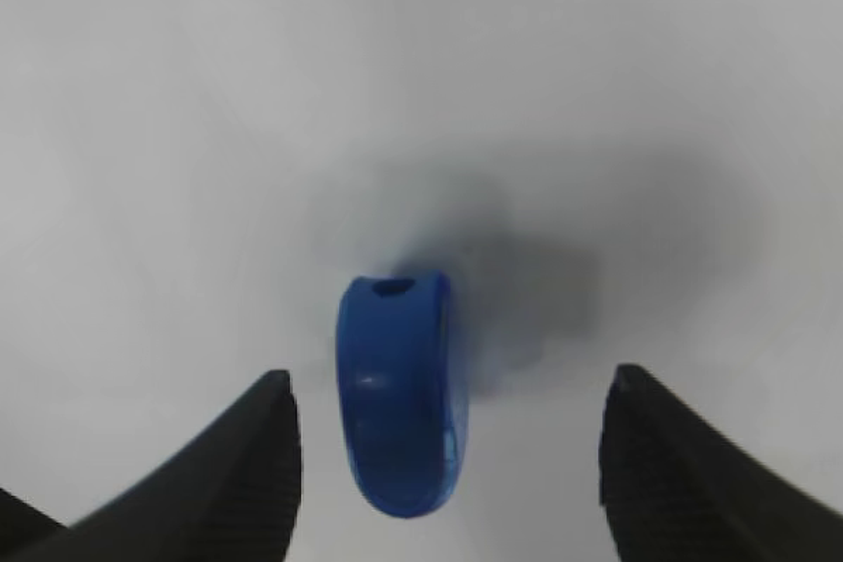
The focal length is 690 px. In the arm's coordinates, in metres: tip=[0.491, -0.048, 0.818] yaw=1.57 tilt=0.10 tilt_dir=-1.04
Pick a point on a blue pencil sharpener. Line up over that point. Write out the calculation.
Blue pencil sharpener: pixel (398, 390)
Spot straight below the gripper: (446, 387)
Gap right in the picture ≈ -0.007 m
Gap up in the picture ≈ 0.003 m
Picture right, in the arm's axes = (cos(yaw), sin(yaw)) = (cos(1.57), sin(1.57)) = (0.001, 1.000)
Picture up, in the arm's axes = (-sin(yaw), cos(yaw)) = (-1.000, 0.001)
Move = gap right × picture right + gap up × picture up = -0.007 × (0.001, 1.000) + 0.003 × (-1.000, 0.001) = (-0.003, -0.007) m
Target = tip + move = (0.491, -0.048) + (-0.003, -0.007) = (0.488, -0.055) m
Length of the move = √((-0.003)² + (-0.007)²) = 0.008 m
Lined up before the move (within 0.02 m)? 0.008 < 0.02, so yes
